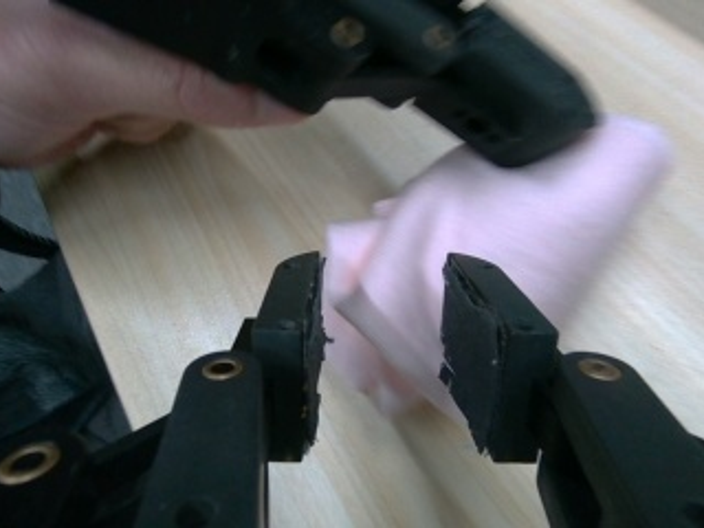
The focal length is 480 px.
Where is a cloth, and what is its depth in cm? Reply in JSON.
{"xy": [493, 236], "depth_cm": 9.6}
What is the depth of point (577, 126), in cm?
10.8
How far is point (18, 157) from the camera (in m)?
0.137
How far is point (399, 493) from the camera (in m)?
0.121
